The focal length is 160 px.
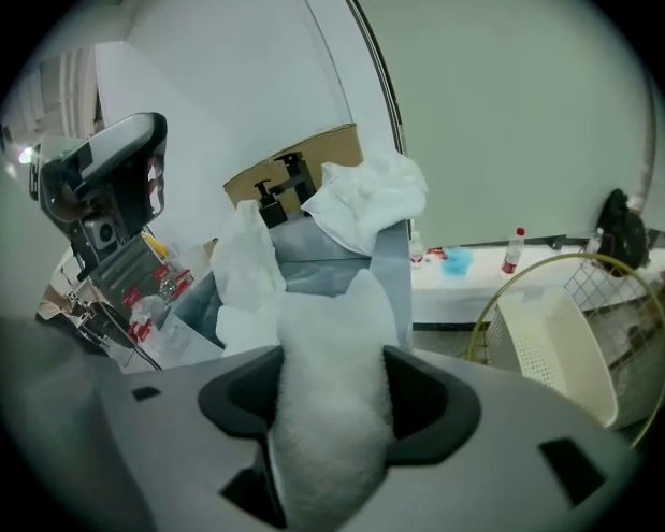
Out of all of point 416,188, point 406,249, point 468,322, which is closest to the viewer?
point 406,249

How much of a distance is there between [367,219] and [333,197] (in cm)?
14.7

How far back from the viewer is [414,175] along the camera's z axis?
0.297m

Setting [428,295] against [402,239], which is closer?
[402,239]

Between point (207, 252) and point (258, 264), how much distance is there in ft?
2.748

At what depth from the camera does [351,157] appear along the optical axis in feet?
1.261

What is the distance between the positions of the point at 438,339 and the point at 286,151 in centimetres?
89.2

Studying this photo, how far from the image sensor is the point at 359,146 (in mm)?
362

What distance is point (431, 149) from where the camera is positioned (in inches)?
16.35

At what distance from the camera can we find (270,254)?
0.464 metres

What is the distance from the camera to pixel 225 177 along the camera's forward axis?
1.887 ft

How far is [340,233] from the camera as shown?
369 millimetres

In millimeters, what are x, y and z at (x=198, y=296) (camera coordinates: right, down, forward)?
(-329, 73, 327)

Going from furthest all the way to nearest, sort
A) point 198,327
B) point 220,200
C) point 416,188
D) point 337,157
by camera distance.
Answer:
point 220,200
point 337,157
point 198,327
point 416,188

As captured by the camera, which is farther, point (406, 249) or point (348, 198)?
point (348, 198)

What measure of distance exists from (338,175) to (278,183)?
0.252 meters

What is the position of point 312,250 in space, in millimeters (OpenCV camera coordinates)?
(-58, -43, 457)

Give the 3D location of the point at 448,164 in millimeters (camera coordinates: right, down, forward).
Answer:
(393, -345, 426)

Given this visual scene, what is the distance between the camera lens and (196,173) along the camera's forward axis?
60.1cm

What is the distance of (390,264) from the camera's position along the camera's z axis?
197 mm

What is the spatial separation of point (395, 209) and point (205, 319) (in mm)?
486

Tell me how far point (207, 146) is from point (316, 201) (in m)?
0.614

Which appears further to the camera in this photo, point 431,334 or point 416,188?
point 431,334
